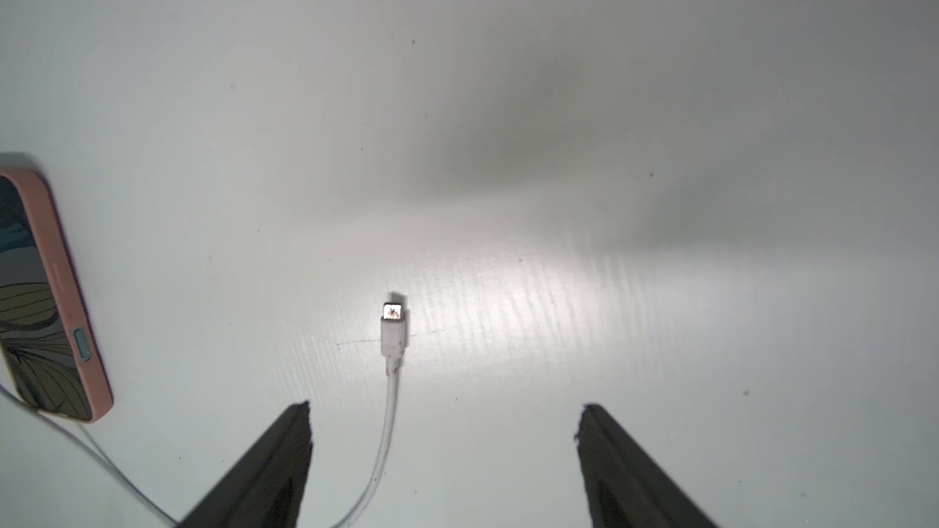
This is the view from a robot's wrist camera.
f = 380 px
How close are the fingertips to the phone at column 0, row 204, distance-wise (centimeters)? 27.0
